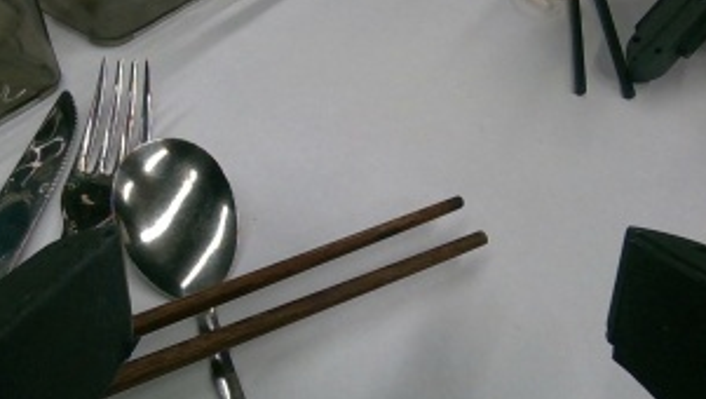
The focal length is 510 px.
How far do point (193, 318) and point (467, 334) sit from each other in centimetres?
8.1

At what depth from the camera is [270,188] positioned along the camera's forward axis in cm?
17.7

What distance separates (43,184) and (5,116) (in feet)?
0.127

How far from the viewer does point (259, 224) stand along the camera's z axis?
0.167 m

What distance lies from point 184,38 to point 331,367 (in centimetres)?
16.0

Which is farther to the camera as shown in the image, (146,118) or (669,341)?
(146,118)

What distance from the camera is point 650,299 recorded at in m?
0.080

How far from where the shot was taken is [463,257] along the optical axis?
6.82 inches

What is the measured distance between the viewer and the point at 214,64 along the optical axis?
216mm

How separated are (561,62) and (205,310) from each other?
0.712 ft

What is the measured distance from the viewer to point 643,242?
0.269 feet

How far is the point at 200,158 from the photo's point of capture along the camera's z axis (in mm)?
157

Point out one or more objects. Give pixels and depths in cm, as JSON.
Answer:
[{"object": "fork", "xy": [102, 151], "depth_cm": 17.3}, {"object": "knife", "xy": [19, 205], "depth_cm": 15.2}, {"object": "metal spoon", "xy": [174, 217], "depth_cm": 14.7}]

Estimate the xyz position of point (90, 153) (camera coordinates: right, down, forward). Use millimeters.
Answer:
(-91, -16, 171)

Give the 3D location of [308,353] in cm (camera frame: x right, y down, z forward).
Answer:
(-1.3, 4.3, 14.2)

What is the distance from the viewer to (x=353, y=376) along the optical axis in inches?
5.50

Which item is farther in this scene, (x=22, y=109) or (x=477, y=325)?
(x=22, y=109)

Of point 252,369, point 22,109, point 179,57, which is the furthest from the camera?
point 179,57
